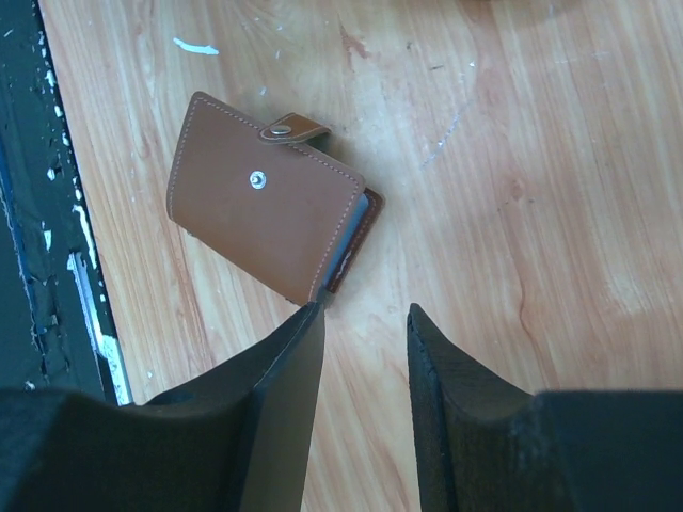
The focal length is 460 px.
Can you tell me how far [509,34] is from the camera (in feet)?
0.68

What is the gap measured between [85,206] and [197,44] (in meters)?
0.13

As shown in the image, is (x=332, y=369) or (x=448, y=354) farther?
(x=332, y=369)

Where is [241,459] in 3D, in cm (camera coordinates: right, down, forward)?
(-1.4, 2.9, 6.7)

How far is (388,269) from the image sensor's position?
0.23 metres

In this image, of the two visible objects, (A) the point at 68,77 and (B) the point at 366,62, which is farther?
(A) the point at 68,77

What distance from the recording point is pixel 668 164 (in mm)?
183

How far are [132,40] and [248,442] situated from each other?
0.30 metres

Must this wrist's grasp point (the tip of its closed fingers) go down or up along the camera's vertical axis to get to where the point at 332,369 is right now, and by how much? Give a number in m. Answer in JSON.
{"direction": "down", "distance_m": 0.043}

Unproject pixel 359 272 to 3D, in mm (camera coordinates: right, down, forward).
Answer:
(10, 9, 241)

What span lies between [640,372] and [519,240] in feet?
0.26

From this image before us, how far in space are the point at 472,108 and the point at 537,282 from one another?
88 millimetres

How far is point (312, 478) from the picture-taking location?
258 millimetres

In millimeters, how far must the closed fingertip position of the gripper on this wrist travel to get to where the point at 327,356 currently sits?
109

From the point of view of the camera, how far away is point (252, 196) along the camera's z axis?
0.23 m

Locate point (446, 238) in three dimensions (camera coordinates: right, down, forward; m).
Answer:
(0.052, -0.009, 0.222)

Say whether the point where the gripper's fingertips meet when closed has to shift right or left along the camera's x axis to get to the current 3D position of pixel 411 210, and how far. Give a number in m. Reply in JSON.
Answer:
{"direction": "right", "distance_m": 0.029}

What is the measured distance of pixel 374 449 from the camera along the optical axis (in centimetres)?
24.3

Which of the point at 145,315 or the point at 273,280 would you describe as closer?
the point at 273,280

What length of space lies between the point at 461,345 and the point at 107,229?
0.24 meters

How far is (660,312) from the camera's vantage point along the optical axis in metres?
0.19

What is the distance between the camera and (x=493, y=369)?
216 mm

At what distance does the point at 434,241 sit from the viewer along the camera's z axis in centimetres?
22.5

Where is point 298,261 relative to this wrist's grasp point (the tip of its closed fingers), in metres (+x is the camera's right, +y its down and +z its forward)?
(-0.027, -0.016, 0.075)

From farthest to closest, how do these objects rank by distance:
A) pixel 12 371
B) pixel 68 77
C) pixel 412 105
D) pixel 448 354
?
pixel 12 371 → pixel 68 77 → pixel 412 105 → pixel 448 354

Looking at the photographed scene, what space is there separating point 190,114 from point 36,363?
221 millimetres

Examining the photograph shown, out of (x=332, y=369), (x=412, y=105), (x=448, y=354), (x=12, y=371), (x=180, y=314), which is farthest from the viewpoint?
(x=12, y=371)
